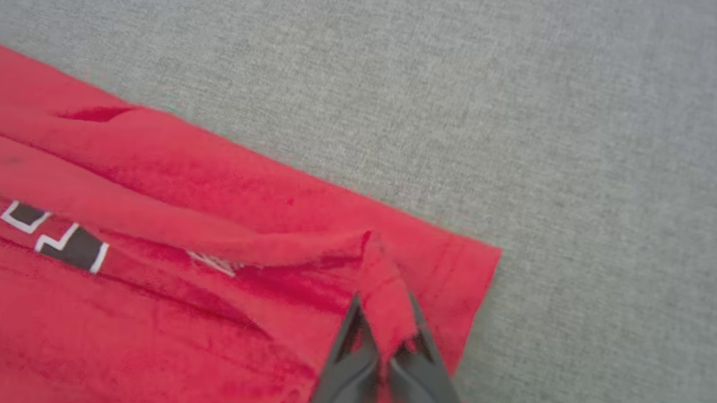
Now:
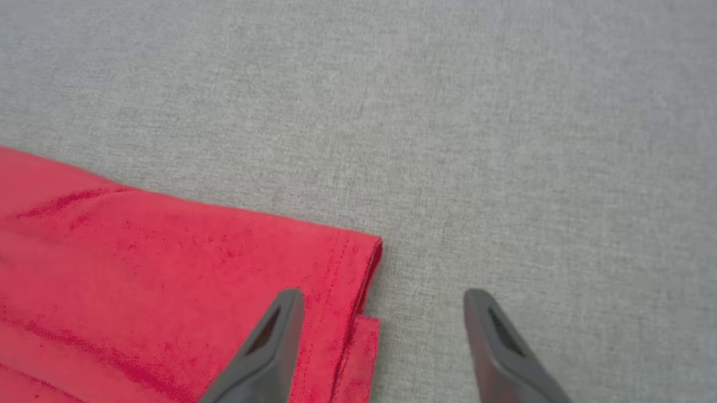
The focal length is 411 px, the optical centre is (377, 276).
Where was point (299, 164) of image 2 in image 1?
[376, 173]
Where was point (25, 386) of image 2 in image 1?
[3, 393]
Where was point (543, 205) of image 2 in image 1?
[680, 286]
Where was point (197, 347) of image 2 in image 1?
[220, 395]
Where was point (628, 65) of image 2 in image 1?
out of view
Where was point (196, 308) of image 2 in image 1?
[224, 343]
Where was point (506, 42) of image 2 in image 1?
[656, 59]
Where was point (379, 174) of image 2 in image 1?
[477, 206]
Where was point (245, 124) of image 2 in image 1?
[314, 108]
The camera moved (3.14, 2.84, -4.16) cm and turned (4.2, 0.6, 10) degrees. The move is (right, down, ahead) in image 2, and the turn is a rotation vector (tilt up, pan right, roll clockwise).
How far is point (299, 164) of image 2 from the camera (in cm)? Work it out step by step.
In image 1: (376, 173)
Lens distortion: small
Corrected for the turn = (376, 173) rotated by (-4.2, -0.6, -10) degrees = (357, 206)
Parallax in x = 357 - 299 = 58 px
Pixels from centre = 357 - 377 = -20 px
Depth = (focal length * move right - pixels from centre * move ahead) / parallax = (411 * 3.14 - (-20) * (-4.16)) / 58 = (1290.54 - 83.2) / 58 = 1207.34 / 58 = 20.8 cm
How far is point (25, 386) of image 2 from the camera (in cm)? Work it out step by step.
In image 1: (3, 393)
Lens distortion: too large to triangulate
Estimated depth: about 18.8 cm
